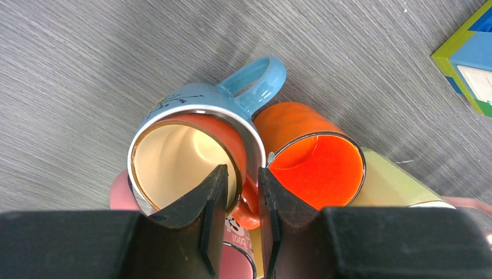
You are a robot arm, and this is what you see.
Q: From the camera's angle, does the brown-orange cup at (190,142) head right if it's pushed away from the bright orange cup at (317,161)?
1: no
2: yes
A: 1
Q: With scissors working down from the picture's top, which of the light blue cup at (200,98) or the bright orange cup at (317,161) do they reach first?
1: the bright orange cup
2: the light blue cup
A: 2
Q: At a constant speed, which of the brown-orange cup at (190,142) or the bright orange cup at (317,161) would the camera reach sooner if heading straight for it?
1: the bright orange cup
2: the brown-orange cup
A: 2
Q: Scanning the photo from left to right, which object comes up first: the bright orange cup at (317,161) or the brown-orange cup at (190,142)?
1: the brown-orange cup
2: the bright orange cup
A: 1
